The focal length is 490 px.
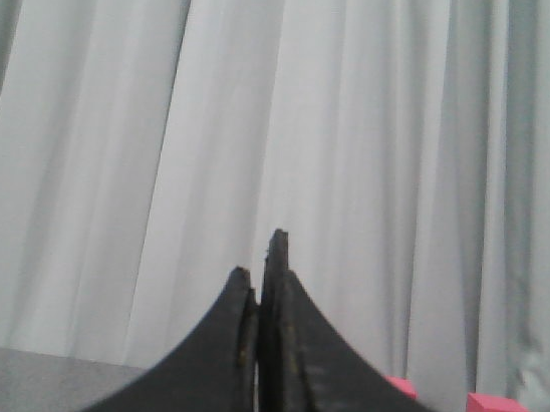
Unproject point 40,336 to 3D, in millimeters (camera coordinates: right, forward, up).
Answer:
(-370, 784, -206)

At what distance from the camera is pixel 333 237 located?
78.0 centimetres

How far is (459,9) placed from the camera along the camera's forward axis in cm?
80.8

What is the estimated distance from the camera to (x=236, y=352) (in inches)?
3.29

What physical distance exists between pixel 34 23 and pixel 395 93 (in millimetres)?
603

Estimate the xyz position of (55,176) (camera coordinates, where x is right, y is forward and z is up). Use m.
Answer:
(-0.361, 0.809, 0.048)

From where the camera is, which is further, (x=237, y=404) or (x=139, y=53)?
(x=139, y=53)

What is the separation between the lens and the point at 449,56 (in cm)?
77.9

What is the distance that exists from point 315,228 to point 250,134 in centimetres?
18.5

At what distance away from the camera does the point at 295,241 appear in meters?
0.787

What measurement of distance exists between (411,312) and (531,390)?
22.2 centimetres

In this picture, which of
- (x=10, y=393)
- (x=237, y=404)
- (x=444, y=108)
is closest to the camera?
(x=237, y=404)

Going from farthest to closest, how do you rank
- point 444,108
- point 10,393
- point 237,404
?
1. point 444,108
2. point 10,393
3. point 237,404

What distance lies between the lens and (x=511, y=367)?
797mm

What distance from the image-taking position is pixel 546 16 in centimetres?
80.8

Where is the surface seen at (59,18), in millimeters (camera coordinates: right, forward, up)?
(-358, 811, 312)

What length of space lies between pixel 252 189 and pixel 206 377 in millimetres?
730

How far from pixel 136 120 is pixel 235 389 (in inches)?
30.86

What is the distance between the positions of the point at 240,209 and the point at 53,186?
12.19 inches

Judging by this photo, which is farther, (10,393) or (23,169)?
(23,169)

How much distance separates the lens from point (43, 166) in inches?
31.40

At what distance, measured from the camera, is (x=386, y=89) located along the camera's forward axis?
2.634ft

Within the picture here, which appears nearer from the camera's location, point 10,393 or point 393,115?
point 10,393
